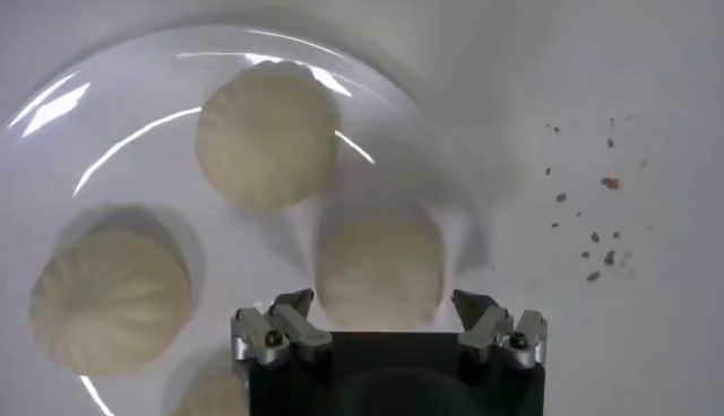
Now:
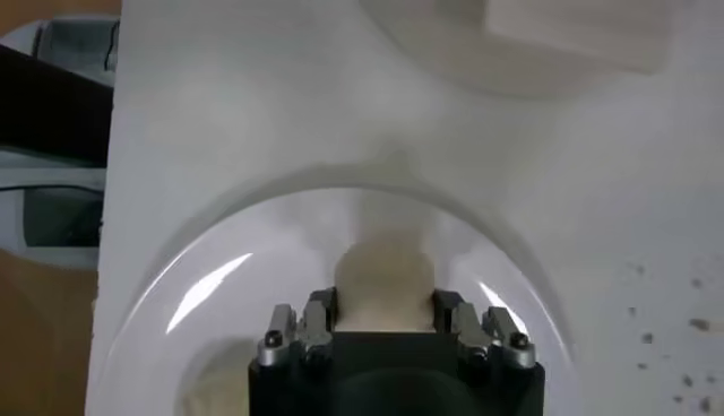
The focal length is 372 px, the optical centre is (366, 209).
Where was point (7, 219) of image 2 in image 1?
out of view
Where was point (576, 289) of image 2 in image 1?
[491, 150]
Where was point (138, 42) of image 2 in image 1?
out of view
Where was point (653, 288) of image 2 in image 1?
[569, 147]
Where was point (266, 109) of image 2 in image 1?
out of view
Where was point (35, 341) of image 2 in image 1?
out of view
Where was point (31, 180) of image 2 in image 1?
out of view
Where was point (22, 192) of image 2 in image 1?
out of view
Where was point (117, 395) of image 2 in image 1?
out of view
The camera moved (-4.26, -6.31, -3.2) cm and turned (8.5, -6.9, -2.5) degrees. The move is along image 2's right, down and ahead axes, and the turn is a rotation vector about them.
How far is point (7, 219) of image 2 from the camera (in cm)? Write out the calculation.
In image 1: out of view, so can't triangulate
Depth ≈ 77.8 cm
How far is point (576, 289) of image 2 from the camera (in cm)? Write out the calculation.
In image 1: (491, 150)
Lens distortion: small
With the camera's turn undone = (491, 150) rotated by (-8.5, 6.9, 2.5) degrees = (543, 211)
Disparity in y = 211 - 289 = -78 px
Pixels from centre = 211 - 209 = 2 px
Depth = (focal length * move down - pixels from centre * move ahead) / disparity = (372 * (-6.31) - 2 * (-3.2)) / (-78) = (-2347.32 - (-6.4)) / (-78) = -2340.92 / (-78) = 30.0 cm
